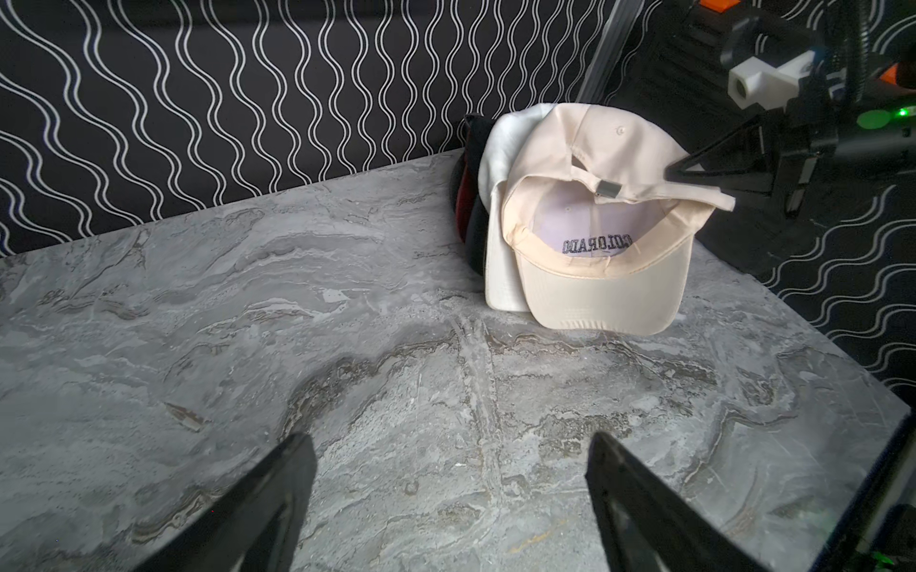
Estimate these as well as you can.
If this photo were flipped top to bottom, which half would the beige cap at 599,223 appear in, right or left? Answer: Right
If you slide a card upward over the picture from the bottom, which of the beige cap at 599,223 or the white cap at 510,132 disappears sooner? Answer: The beige cap
